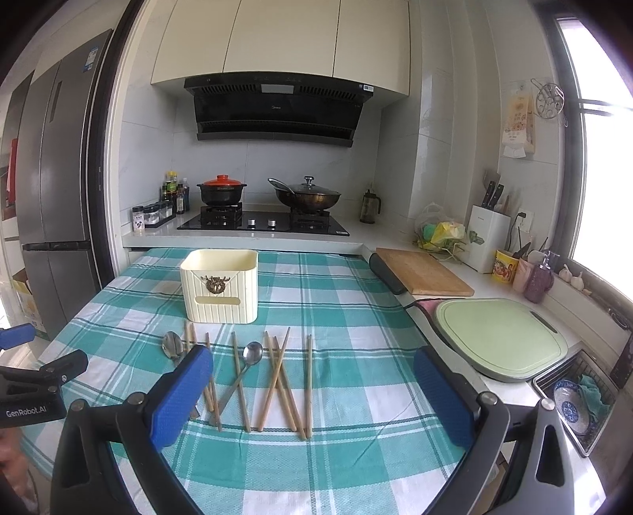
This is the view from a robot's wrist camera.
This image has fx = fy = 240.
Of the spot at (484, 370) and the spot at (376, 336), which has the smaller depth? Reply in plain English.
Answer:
Looks like the spot at (484, 370).
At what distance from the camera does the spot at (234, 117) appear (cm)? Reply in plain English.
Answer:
Somewhere near 104.3 centimeters.
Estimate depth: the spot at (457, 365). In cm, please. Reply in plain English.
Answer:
35.9 centimeters.
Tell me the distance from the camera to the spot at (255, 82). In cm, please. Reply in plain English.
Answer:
The spot at (255, 82) sits about 81.3 centimeters away.
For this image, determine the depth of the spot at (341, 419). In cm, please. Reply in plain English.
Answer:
It's 30.9 centimeters away.
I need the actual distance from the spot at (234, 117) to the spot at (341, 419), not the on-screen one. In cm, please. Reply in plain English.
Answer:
They're about 134.9 centimeters apart.
